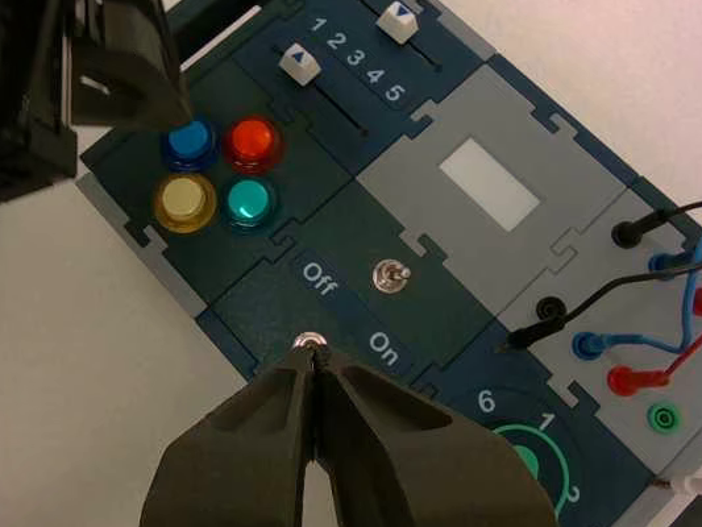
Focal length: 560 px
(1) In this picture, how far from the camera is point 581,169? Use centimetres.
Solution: Roughly 30.8 cm from the viewpoint.
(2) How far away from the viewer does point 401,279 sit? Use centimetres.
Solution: It's about 28.6 cm away.
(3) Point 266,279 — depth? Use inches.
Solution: Depth: 11.0 in.
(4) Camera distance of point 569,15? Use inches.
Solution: It's 16.7 in away.
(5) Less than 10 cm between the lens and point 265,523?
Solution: yes
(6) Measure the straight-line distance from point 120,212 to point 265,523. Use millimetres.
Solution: It comes to 250 mm.
